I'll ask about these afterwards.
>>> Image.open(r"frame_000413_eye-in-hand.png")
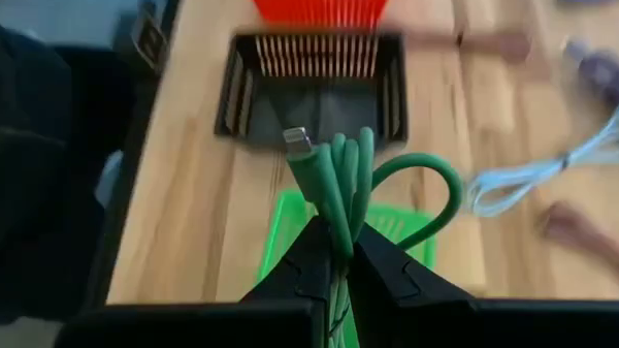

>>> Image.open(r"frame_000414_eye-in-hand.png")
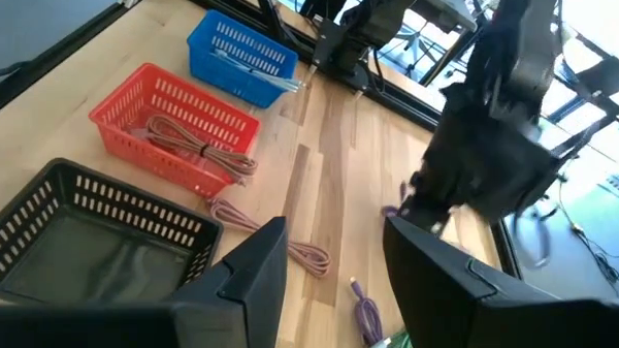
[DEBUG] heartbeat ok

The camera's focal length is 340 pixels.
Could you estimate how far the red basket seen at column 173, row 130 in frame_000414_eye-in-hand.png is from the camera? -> 0.39 m
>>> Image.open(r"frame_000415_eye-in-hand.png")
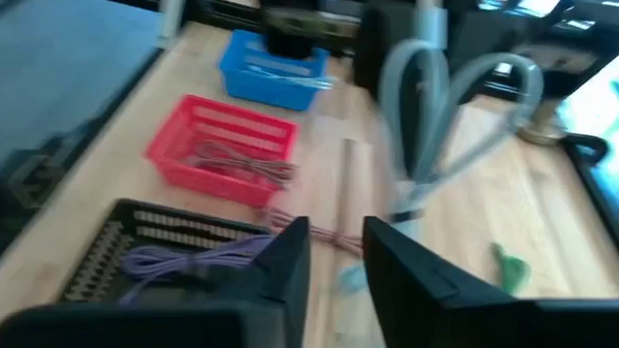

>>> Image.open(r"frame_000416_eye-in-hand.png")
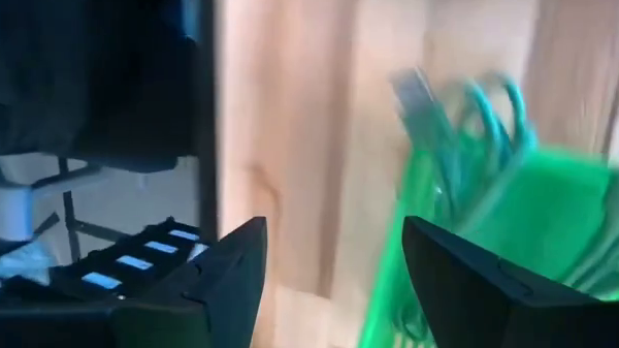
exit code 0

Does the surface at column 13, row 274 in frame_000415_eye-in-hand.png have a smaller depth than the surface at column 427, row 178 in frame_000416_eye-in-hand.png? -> no
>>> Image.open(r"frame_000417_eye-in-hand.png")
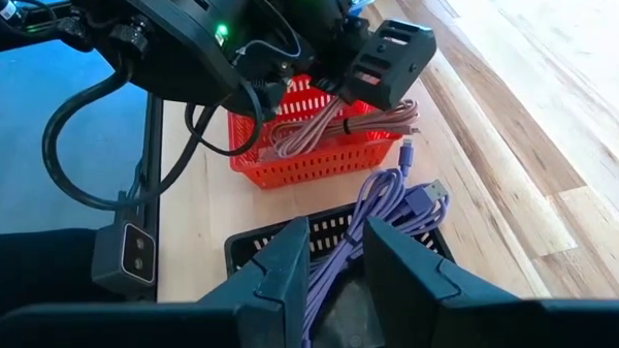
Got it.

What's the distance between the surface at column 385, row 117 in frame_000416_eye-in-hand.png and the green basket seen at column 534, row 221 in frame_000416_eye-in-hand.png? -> 0.10 m
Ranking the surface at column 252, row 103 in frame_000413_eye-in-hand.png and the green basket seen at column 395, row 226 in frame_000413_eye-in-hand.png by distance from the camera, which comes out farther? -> the surface at column 252, row 103 in frame_000413_eye-in-hand.png
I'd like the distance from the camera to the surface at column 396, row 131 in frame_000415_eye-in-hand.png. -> 0.15 m
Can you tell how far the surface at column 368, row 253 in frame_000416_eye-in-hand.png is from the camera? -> 0.22 m
